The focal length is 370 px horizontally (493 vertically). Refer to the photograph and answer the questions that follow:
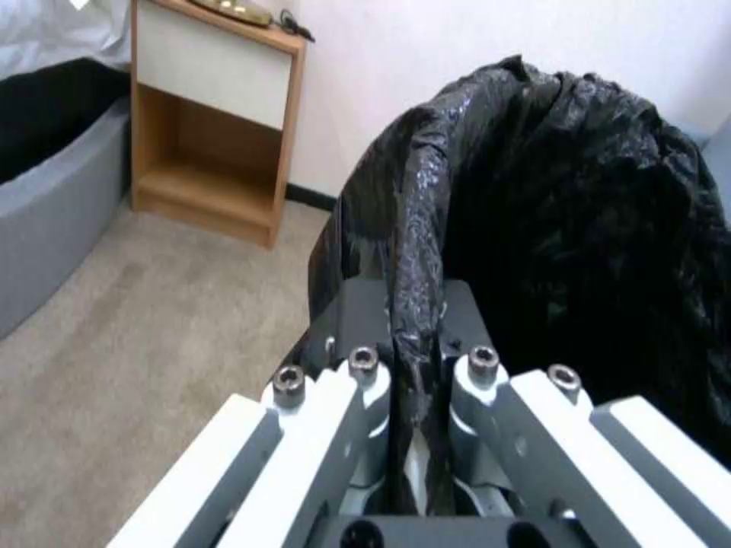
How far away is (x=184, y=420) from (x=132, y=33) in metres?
0.723

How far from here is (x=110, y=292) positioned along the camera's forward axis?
81.2 cm

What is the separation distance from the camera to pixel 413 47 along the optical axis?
1249mm

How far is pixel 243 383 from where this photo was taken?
0.746m

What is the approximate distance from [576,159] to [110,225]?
110.5 cm

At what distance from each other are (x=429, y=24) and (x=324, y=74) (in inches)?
14.52

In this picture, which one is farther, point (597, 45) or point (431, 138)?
point (597, 45)

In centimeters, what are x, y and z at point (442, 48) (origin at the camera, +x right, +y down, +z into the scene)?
(26.5, -57.3, 125.5)

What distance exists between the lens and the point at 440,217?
12.5 cm

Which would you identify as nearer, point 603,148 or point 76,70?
point 603,148

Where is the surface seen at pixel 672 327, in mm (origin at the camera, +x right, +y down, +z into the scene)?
(155, 20, 185)

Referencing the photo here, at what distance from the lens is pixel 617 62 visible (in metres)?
1.288

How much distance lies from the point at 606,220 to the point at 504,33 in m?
1.254

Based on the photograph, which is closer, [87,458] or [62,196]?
[87,458]

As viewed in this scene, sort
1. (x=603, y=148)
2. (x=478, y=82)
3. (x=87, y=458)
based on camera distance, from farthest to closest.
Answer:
(x=87, y=458), (x=603, y=148), (x=478, y=82)

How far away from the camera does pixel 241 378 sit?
2.492 ft

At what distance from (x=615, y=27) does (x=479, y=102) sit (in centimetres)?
146.9

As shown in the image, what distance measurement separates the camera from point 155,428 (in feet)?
2.058

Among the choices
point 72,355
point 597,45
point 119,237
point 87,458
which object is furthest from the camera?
point 597,45

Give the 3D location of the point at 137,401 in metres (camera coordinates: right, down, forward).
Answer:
(-0.402, 0.170, 0.652)

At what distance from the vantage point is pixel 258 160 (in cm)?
132.5

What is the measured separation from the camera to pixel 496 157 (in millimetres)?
178

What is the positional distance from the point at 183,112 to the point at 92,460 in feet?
3.133
